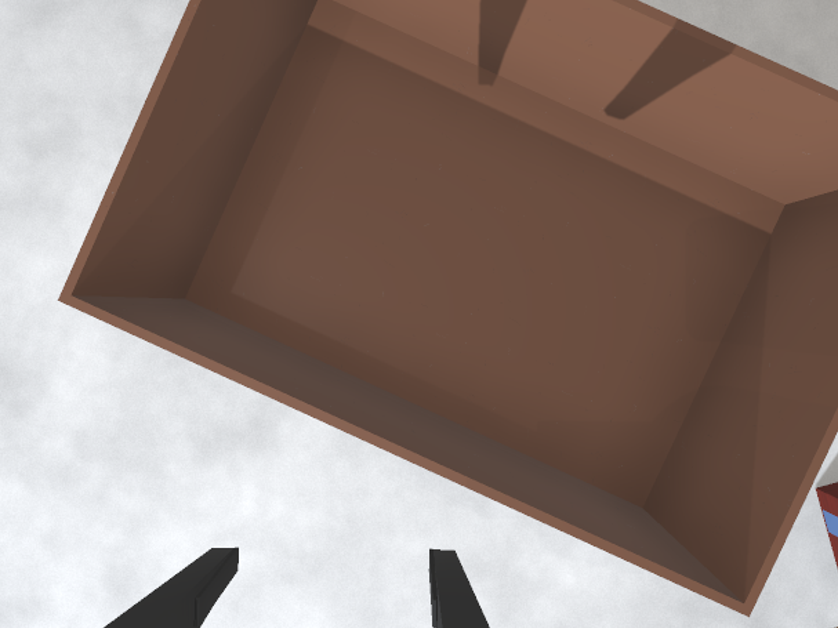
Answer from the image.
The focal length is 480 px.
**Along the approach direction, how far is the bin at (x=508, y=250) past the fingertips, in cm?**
approximately 9.8 cm

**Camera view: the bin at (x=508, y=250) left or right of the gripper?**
right

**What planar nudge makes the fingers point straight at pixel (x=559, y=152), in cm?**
right by 9.5 cm, then up by 15.2 cm

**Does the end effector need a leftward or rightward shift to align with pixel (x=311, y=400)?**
left

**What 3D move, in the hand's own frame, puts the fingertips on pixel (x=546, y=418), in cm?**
right by 8.9 cm, then up by 2.0 cm, then forward by 10.0 cm

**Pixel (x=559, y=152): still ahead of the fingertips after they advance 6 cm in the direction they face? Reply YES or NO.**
YES

